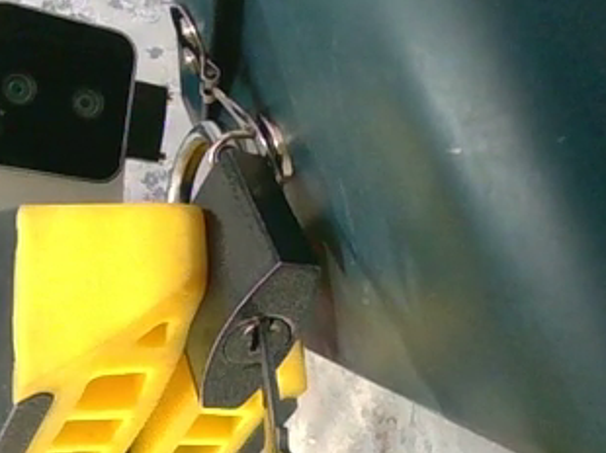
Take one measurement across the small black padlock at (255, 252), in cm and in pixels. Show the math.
True size ≈ 4.0 cm
Endpoints: (248, 399), (261, 157)
Size in the image = √((261 − 248)² + (399 − 157)²) = 242 px
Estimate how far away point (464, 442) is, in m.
0.29
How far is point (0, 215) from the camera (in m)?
0.14
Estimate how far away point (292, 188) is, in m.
0.12
